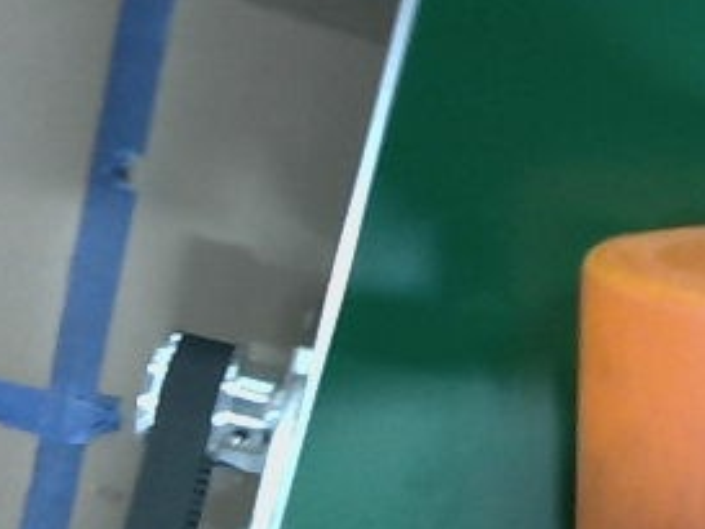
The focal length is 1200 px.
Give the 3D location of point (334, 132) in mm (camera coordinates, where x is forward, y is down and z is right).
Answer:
(235, -26, -3)

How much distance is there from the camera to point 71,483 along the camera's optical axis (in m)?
0.256

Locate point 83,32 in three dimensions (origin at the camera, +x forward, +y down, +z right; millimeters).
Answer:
(234, -45, -51)

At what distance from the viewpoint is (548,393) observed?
0.167m

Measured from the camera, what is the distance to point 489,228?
16.2 cm

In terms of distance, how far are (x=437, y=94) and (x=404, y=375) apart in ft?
0.130

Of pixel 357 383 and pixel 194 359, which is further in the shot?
pixel 194 359

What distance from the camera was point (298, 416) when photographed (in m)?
0.174

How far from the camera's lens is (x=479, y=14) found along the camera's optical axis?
0.156m

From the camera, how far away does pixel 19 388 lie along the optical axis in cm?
25.2

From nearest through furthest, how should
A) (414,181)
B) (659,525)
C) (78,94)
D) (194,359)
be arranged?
(659,525) → (414,181) → (194,359) → (78,94)

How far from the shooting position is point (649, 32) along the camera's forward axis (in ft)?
0.506

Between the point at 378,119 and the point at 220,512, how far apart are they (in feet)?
0.314

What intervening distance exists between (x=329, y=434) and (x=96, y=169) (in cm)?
9.3

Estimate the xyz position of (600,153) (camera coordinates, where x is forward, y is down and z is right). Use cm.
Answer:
(15.9, -1.5, 3.3)

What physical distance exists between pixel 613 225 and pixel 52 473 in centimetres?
14.5

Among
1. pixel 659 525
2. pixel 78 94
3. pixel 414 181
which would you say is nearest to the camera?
pixel 659 525

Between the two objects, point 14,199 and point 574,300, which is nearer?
point 574,300

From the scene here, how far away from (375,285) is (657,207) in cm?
4.0

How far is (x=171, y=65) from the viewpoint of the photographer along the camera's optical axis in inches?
9.22

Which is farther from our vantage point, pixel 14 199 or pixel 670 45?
pixel 14 199

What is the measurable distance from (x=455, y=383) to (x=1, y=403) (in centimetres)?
12.2

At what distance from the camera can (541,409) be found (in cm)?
16.8
